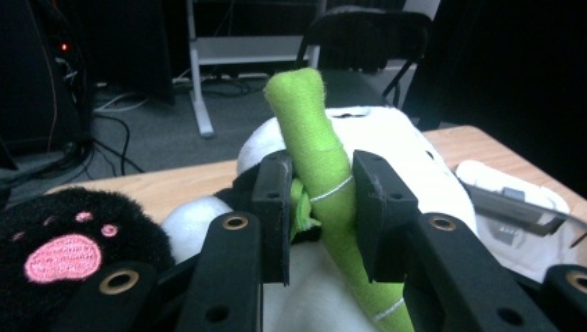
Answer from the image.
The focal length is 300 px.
**What's the as-the-crow-flies distance from the point at (511, 169) to the green felt bamboo stalk seen at (319, 145)?**
About 609 mm

**Estimate the true distance between the point at (287, 61) and the point at (25, 163).**
About 1579 mm

**Compare the depth of the point at (287, 61) and the point at (25, 163); which is closer to the camera?**
The point at (25, 163)

**For my depth test, please say which of the point at (150, 166) and the green felt bamboo stalk seen at (319, 145) is the farther object.**
The point at (150, 166)

**How far away from the viewer does the point at (380, 208) sit?**
About 75 mm

**Find the distance between the point at (380, 208) and the point at (478, 39).**
About 1556 mm

